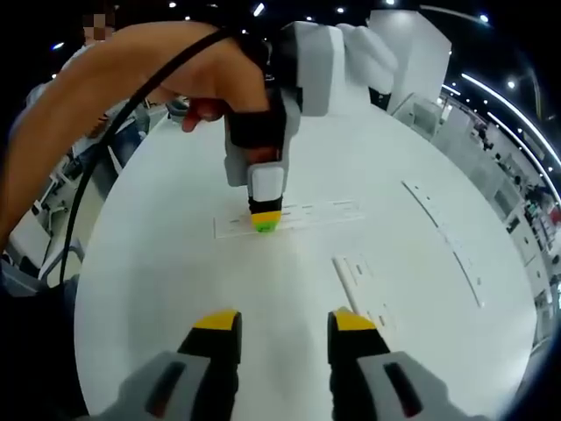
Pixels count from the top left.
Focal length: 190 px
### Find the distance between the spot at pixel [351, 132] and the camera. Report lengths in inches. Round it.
18 in

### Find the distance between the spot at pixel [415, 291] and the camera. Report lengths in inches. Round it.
7 in

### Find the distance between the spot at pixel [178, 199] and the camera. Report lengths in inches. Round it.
9 in

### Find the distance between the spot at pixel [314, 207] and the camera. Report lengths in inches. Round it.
9 in

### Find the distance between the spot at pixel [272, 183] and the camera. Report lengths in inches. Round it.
5 in

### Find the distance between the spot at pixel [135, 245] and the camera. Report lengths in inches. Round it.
7 in

